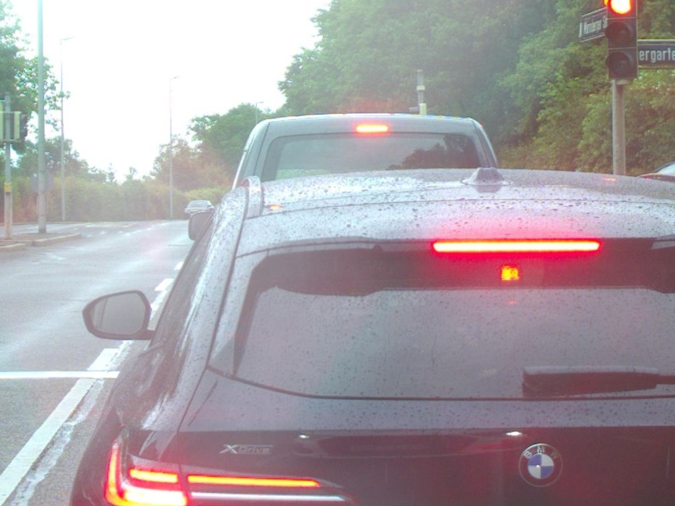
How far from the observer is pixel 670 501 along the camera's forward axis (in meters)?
4.16

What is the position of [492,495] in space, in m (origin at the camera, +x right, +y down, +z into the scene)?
(0.29, 0.45, 4.19)

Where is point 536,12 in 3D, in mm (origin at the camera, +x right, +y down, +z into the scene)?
(5737, -6903, 64586)

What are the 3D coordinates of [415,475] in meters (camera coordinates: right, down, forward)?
(0.14, 0.41, 4.13)

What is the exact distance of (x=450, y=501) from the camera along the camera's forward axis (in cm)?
414

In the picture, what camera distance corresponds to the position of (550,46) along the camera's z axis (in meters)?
59.8

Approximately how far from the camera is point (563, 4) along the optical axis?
211ft

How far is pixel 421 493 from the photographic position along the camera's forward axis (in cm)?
419

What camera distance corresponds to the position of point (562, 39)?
5970 cm

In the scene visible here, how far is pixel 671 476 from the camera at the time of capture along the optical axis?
164 inches

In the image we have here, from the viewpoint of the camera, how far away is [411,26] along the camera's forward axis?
67.1m

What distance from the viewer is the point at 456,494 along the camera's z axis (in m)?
4.20
